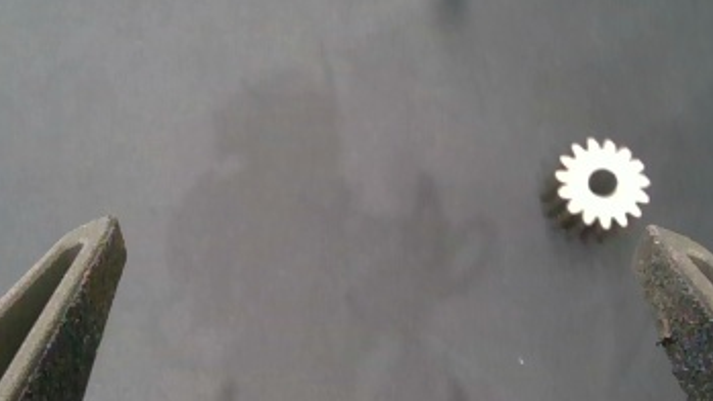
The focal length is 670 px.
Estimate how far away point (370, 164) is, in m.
0.331
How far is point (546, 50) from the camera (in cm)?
34.6
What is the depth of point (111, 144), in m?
0.332
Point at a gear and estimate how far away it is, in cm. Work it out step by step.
Position in the image: (595, 199)
Endpoints: (556, 177), (647, 194)
Size in pixels = sqrt((647 - 556)**2 + (194 - 177)**2) = 93 px
True size ~ 4.2 cm
Depth = focal length * true size / size in pixels = 670 * 4.2 / 93 = 30.3 cm
